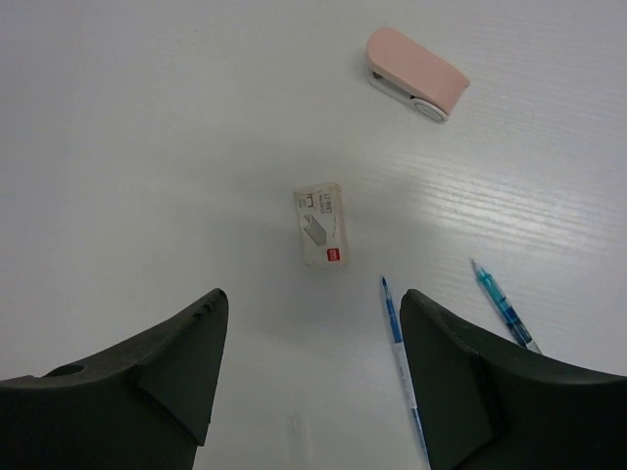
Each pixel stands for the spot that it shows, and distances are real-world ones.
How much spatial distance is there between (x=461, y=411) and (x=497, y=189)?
19.5 centimetres

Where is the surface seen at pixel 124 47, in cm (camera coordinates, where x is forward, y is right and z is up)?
(29.1, -14.8, 14.5)

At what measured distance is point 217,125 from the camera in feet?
0.93

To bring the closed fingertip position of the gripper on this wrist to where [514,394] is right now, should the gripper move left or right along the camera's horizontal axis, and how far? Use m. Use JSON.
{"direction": "right", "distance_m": 0.034}

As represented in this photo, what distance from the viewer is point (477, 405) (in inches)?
3.06

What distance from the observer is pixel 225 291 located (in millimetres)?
293

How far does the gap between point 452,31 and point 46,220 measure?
1.128 ft

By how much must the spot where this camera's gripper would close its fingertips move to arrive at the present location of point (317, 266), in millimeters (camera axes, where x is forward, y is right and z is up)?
(114, 2, 3)

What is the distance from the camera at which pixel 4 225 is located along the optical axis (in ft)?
1.08

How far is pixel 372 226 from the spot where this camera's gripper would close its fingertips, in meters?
0.13

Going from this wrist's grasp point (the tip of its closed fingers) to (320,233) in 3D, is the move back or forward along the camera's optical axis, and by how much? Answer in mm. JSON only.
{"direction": "forward", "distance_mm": 111}

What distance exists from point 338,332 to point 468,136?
16.0 cm

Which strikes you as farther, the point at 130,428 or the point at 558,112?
the point at 558,112

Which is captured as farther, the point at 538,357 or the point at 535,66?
the point at 535,66

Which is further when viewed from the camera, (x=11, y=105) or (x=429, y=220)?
(x=11, y=105)

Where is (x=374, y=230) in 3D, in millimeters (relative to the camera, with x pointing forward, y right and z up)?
(266, 39, 5)

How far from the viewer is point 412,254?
0.26 metres

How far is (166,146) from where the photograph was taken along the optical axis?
0.956 ft

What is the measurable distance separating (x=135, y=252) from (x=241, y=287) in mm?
93

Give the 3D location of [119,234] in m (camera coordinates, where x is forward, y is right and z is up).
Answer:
(0.307, -0.160, 0.003)

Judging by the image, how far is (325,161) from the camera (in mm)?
268

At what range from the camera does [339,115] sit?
0.865 ft

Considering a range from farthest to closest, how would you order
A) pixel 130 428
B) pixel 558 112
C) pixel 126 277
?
1. pixel 126 277
2. pixel 558 112
3. pixel 130 428

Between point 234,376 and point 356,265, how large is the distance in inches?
5.14

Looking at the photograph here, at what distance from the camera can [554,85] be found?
0.773ft

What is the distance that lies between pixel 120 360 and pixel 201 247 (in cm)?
22.0

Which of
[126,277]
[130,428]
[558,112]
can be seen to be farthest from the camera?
[126,277]
